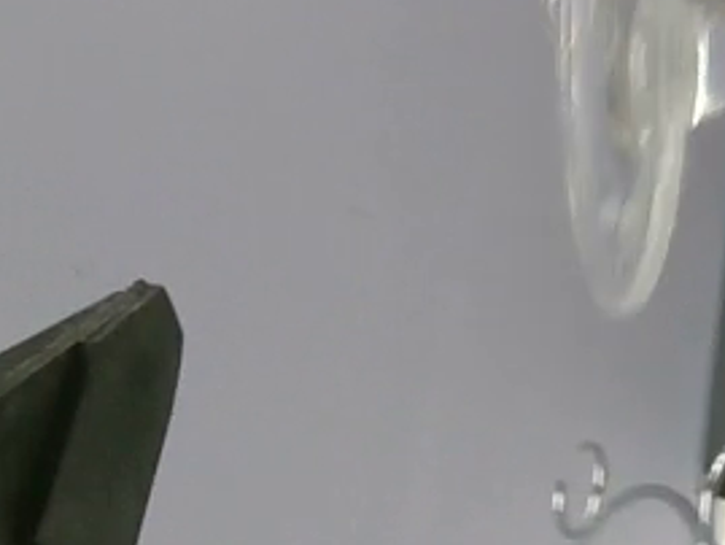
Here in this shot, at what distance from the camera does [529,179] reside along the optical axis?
0.803 meters

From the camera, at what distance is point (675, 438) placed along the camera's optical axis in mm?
793

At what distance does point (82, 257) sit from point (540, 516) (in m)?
0.363

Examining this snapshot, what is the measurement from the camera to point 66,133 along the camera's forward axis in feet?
2.405

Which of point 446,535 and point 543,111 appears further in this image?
point 543,111

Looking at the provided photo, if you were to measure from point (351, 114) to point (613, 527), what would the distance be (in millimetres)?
359

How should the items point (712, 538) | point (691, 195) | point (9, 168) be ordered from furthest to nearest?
point (691, 195), point (712, 538), point (9, 168)

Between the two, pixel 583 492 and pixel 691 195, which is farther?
pixel 691 195

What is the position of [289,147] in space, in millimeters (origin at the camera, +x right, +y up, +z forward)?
(-50, 90, 767)

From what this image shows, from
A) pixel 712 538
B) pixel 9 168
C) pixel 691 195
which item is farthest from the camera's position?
pixel 691 195

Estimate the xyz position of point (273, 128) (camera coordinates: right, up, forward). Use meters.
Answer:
(-0.062, 0.104, 0.766)

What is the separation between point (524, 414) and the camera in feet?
2.533

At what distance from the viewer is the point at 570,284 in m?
0.796

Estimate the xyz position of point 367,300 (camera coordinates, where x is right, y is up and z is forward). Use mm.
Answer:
(6, -19, 762)

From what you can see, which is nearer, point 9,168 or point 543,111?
point 9,168

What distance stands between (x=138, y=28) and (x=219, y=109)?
79 mm

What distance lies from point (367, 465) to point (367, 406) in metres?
0.040

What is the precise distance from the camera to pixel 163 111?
75.0cm

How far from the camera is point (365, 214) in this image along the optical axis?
0.771 meters

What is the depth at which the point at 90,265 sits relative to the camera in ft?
2.376

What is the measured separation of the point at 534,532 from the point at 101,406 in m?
0.668

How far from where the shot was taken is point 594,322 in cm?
79.4

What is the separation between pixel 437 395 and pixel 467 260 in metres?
0.101
